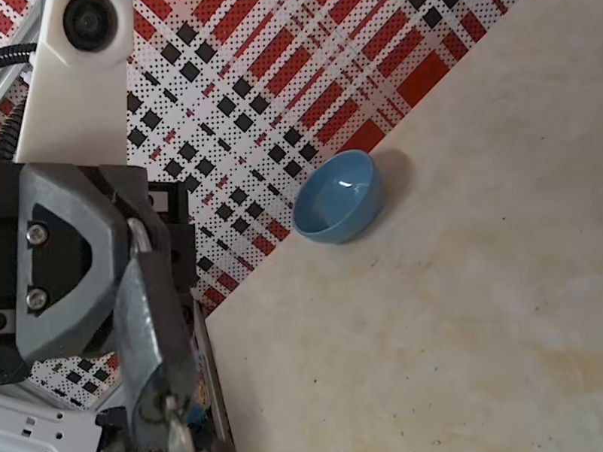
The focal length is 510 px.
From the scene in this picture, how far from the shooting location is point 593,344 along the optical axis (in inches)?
16.41

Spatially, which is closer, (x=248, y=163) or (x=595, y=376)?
(x=595, y=376)

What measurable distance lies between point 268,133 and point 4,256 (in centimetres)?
56.6

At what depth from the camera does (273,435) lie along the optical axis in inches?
21.48

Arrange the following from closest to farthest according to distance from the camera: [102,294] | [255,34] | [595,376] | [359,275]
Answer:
[102,294], [595,376], [359,275], [255,34]

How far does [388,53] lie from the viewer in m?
0.73

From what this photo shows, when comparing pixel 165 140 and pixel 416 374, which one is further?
pixel 165 140

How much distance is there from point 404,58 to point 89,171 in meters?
0.63

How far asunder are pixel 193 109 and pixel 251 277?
9.20 inches

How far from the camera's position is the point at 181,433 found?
0.300 feet

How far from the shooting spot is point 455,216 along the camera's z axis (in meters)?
0.56

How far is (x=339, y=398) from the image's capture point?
20.56 inches

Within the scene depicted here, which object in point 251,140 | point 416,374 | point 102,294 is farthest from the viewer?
point 251,140

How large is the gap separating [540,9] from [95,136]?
0.59 metres

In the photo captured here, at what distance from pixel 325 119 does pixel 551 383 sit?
42.3 centimetres

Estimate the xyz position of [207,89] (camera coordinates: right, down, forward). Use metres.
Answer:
(-0.126, -0.171, 0.662)

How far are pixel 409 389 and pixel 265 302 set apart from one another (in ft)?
0.78

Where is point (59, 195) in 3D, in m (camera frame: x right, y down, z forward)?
(-0.076, -0.009, 0.148)

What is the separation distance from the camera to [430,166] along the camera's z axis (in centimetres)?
61.8

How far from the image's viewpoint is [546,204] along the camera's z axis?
50.2 cm

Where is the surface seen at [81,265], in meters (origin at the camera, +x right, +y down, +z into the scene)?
(-0.078, 0.014, 0.170)

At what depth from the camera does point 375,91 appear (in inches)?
29.36

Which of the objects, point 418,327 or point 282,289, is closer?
point 418,327
